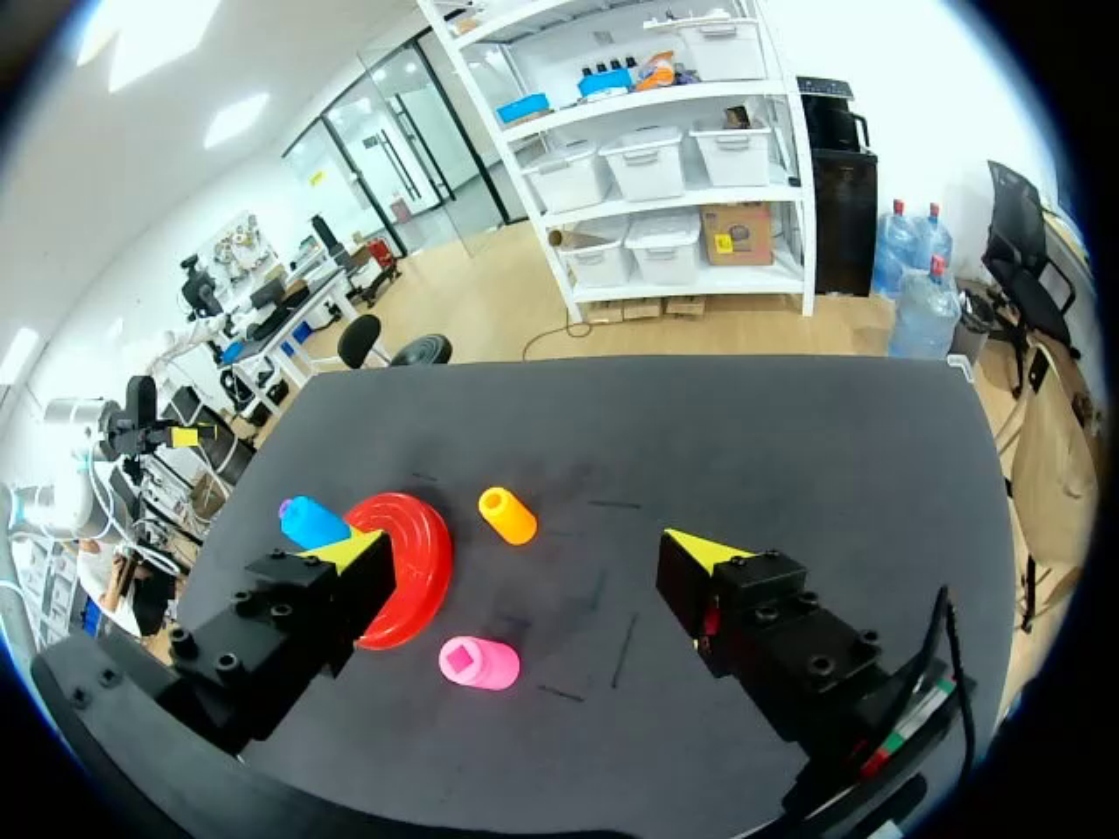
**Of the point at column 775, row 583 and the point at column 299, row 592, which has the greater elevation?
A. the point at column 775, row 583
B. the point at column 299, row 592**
B

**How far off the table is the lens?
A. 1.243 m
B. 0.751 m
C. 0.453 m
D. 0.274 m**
D

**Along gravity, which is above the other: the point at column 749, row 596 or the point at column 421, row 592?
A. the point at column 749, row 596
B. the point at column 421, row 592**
A

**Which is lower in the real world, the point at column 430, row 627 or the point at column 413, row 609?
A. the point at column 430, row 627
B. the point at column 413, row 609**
A

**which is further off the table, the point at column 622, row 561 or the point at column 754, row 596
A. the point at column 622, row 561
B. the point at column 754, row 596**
B

